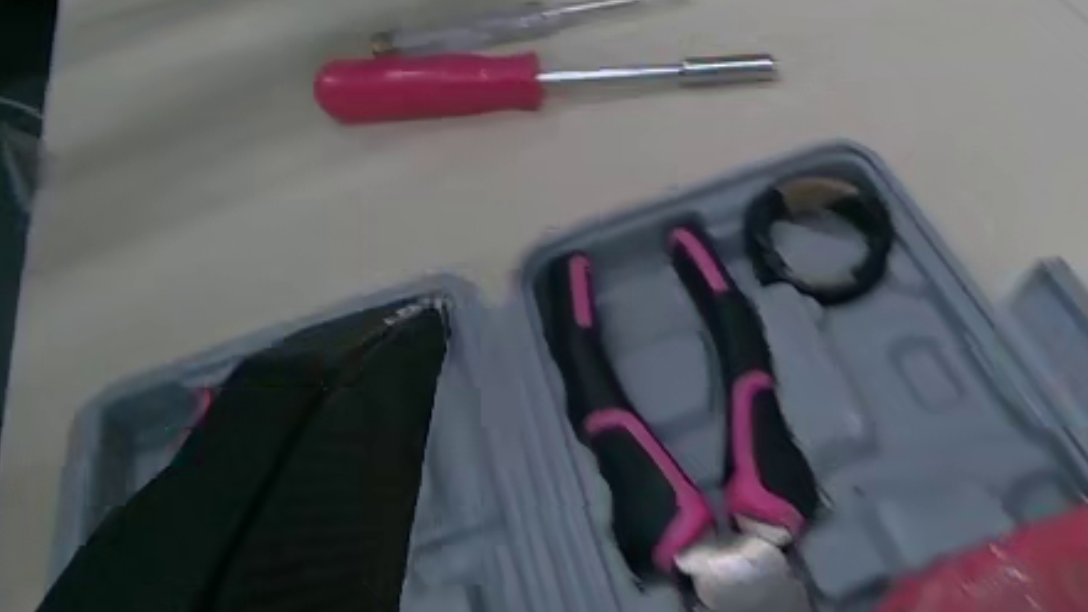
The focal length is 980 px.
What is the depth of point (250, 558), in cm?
6.0
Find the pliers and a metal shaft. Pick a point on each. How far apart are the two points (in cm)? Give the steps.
Pliers: pixel (746, 598), depth ~ 22.8 cm
Metal shaft: pixel (746, 67), depth ~ 36.9 cm
Gap in the image plane ~ 14.8 cm
Depth gap = 36.9 - 22.8 = 14.1 cm
Straight-line distance = sqrt(gap in the image plane**2 + depth gap**2) = sqrt(14.8**2 + 14.1**2) = 20.4 cm
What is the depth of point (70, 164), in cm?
38.3
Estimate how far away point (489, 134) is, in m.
0.368
